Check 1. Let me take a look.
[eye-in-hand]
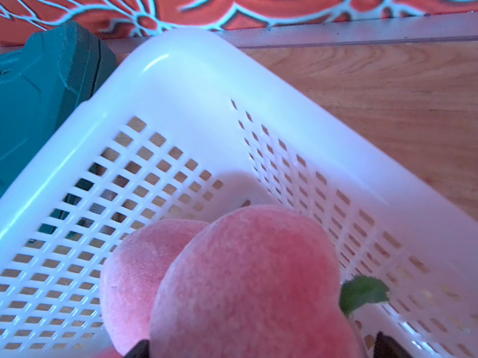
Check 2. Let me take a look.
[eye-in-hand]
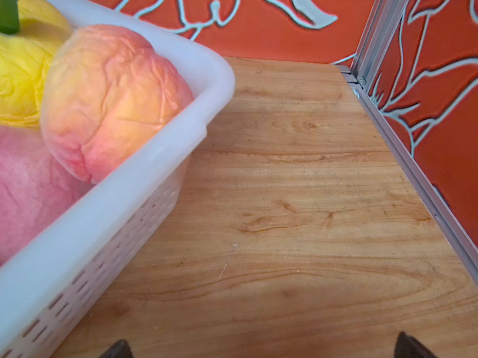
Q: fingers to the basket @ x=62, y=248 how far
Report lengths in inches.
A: 2.8 inches
